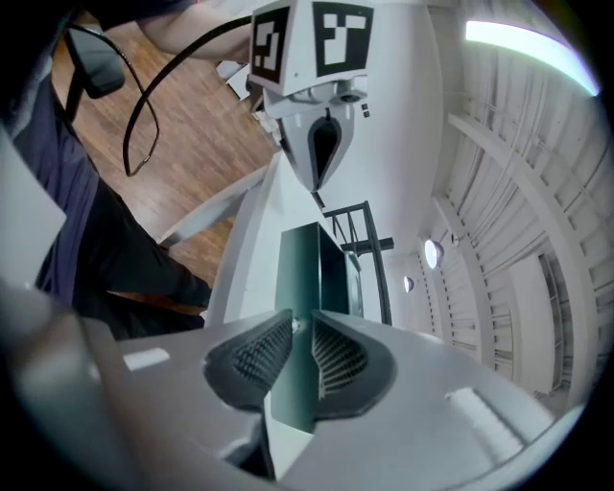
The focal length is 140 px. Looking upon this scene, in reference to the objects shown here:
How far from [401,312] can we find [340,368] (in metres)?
4.336

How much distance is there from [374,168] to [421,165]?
776 millimetres

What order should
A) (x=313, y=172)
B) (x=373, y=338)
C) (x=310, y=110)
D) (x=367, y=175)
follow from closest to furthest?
(x=373, y=338) → (x=310, y=110) → (x=313, y=172) → (x=367, y=175)

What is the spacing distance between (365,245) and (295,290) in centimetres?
197.3

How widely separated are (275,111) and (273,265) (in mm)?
160

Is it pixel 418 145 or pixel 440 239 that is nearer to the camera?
pixel 418 145

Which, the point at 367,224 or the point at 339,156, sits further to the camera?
the point at 367,224

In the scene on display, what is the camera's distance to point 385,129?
56.61 inches

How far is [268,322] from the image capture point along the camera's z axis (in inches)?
3.41

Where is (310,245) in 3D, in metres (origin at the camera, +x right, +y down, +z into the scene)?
(0.003, 0.004, 0.165)

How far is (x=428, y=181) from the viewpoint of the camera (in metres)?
1.920

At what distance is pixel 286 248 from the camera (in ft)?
0.591

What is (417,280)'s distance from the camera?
3.402 meters

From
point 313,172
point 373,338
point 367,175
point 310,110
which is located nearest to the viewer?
point 373,338

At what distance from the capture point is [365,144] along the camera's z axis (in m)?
1.641

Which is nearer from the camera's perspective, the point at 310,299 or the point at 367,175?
the point at 310,299

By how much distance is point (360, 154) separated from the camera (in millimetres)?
1774

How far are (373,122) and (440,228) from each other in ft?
7.977

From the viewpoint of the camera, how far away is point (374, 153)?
1731 millimetres

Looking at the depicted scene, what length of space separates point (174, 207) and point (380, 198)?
277.9cm

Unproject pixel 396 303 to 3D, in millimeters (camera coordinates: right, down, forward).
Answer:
(2376, 1636, 3358)

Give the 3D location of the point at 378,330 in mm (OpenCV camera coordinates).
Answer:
(38, 47, 67)

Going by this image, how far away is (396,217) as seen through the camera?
268.2cm
